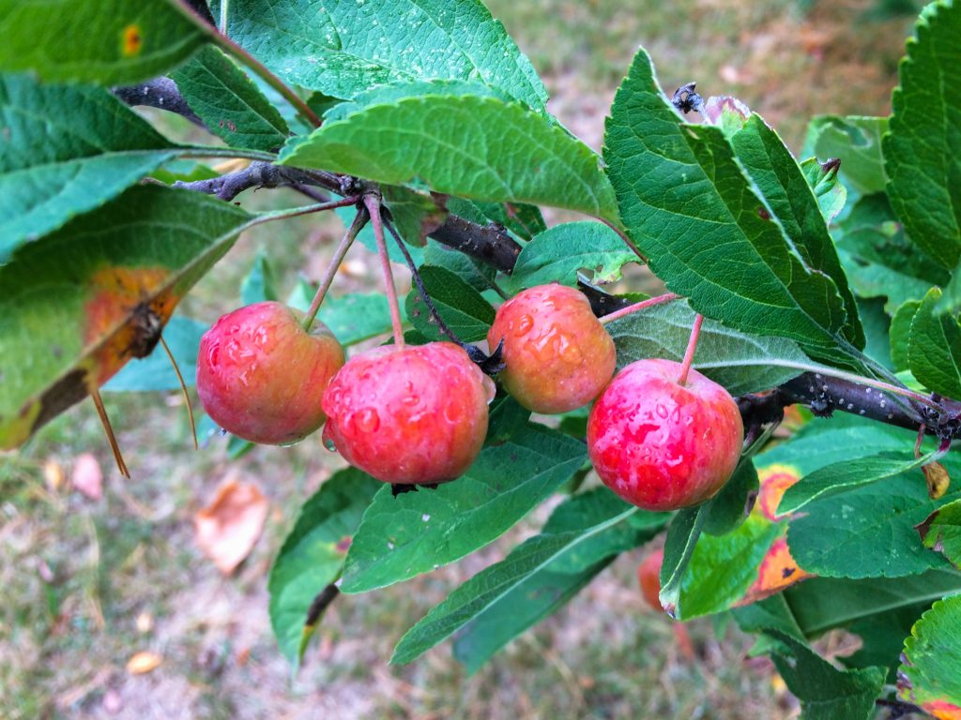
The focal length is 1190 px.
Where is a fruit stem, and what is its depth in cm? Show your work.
Location: (387, 269)
Endpoints: (371, 194), (402, 350)
Size in pixels = sqrt((402 - 371)^2 + (350 - 194)^2) = 159 px
Physical size ≈ 3.2 cm
Distance = focal length * physical size / size in pixels = 1190 * 3.2 / 159 = 23.9 cm
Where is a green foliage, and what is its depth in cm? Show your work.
Location: (463, 152)
Endpoints: (295, 137), (606, 177)
Size in pixels = sqrt((606 - 295)^2 + (177 - 137)^2) = 314 px
Physical size ≈ 5.7 cm
Distance = focal length * physical size / size in pixels = 1190 * 5.7 / 314 = 21.6 cm
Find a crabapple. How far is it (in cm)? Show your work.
Location: (409, 412)
Endpoints: (328, 417), (486, 408)
Size in pixels = sqrt((486 - 328)^2 + (417 - 408)^2) = 158 px
Physical size ≈ 3.0 cm
Distance = focal length * physical size / size in pixels = 1190 * 3.0 / 158 = 22.6 cm
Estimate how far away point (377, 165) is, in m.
0.21
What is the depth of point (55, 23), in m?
0.19
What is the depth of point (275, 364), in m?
0.24
